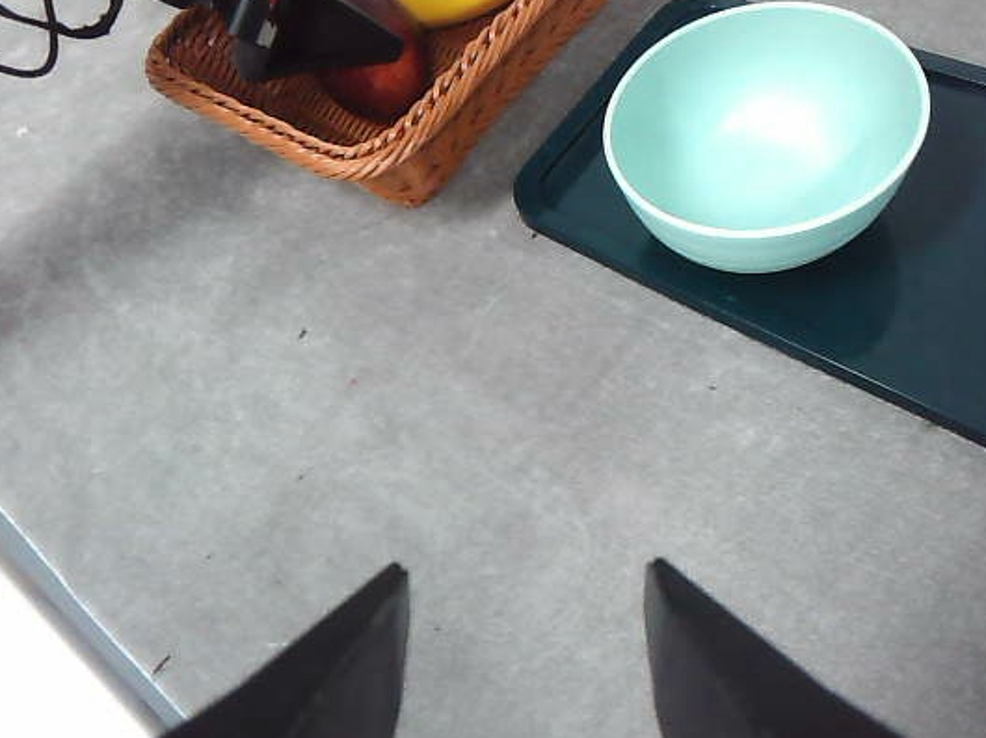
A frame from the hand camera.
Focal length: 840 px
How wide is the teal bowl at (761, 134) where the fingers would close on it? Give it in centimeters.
11.9 centimeters
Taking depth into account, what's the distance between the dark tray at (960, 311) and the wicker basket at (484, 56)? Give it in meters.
0.227 meters
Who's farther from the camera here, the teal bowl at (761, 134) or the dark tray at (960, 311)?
The teal bowl
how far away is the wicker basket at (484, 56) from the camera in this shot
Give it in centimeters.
37.7 centimeters
